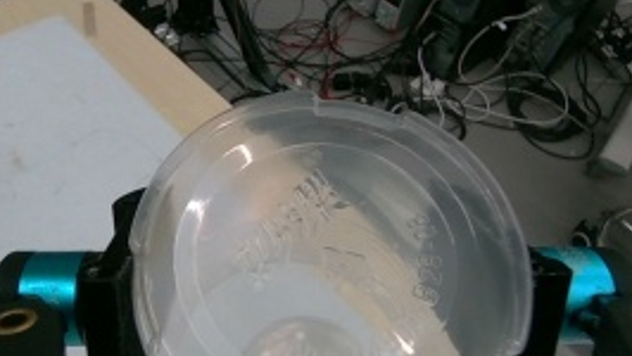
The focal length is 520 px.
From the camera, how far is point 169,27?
5.119ft

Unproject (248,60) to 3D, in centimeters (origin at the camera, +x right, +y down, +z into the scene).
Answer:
(-18.9, -32.2, 141.8)

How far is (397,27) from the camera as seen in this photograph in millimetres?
1662

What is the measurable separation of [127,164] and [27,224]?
0.10 metres

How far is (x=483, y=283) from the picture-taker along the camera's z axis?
3.31 inches

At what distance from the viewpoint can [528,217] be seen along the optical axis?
1.33 meters

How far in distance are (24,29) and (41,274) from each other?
54.4 centimetres

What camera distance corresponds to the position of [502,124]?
1510 mm

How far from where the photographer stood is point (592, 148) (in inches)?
59.05

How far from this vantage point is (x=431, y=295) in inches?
3.39

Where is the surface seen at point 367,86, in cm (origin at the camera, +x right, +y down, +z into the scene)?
(13.7, -25.5, 149.4)

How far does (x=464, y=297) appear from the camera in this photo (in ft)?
0.28

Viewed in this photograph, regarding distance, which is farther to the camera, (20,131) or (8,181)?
(20,131)

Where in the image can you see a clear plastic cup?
(329, 295)

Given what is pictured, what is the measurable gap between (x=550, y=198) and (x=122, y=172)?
1209mm

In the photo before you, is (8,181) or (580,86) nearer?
(8,181)

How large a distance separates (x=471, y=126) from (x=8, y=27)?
3.976 feet

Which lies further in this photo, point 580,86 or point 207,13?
point 580,86
